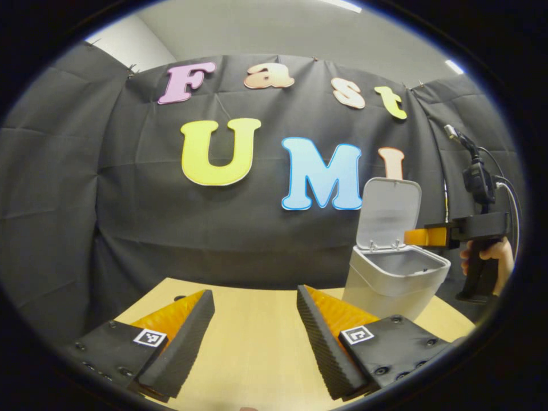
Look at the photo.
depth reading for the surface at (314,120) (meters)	0.733
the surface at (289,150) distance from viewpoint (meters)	0.731
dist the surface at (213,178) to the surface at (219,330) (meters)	0.641
